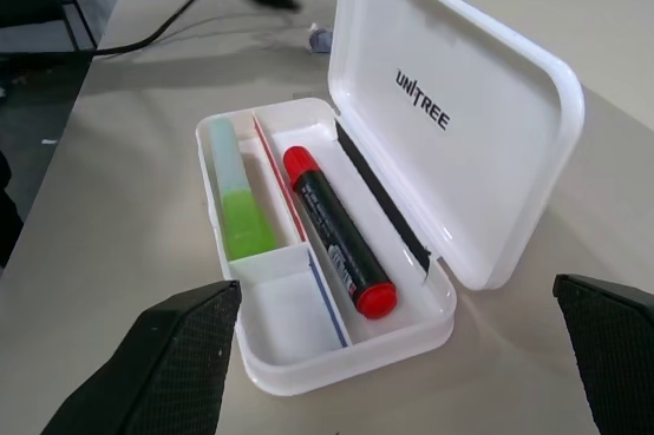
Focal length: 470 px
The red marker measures 15 millimeters across.
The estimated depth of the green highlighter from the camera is 206 millimeters.
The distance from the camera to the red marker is 191 millimeters.
